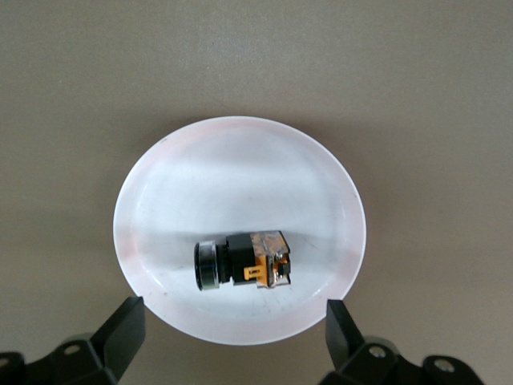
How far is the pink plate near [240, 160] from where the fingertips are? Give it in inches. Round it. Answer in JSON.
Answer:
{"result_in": 4}
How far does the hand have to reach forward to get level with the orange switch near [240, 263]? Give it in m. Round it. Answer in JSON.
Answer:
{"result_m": 0.05}
